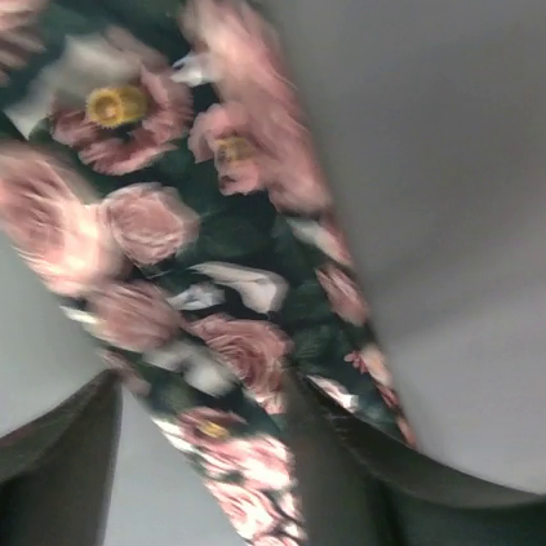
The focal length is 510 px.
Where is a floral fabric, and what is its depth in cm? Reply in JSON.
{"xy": [127, 136], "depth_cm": 9.8}
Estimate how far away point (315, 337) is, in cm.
13.4
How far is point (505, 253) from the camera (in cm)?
12.7
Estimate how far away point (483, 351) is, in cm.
14.9
